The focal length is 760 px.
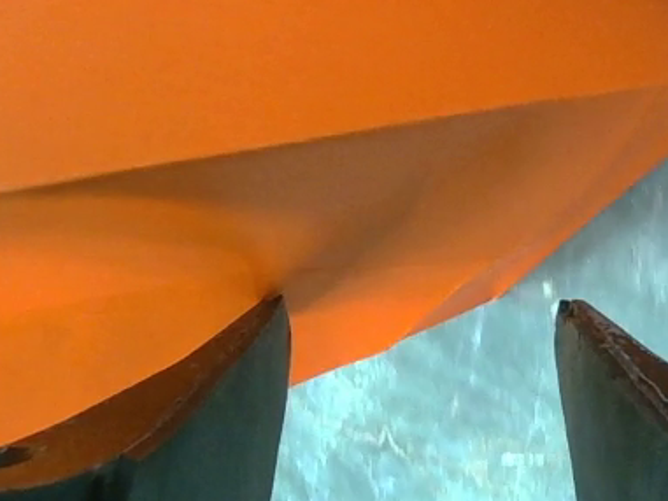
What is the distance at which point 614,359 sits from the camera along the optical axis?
104 millimetres

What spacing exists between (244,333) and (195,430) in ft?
0.11

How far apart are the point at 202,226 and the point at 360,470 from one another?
0.21 meters

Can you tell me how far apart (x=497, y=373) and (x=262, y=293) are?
0.12 m

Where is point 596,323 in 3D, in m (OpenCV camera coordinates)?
(0.044, 0.012, 0.123)

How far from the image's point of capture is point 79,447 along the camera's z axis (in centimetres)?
8.2

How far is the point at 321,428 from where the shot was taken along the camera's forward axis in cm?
33.1

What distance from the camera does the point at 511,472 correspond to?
0.25 m

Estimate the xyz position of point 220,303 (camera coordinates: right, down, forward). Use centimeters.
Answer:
(-2.1, 1.0, 15.1)

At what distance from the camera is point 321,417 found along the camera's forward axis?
32.9cm

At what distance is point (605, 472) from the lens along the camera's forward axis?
10.4 cm

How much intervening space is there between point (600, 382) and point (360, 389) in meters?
0.20

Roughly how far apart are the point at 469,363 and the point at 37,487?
8.28 inches

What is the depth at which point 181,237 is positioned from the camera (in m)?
0.13

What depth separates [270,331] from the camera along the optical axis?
132mm

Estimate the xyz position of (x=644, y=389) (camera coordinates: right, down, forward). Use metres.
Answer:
(0.040, 0.018, 0.093)

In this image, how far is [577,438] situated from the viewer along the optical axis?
122 mm
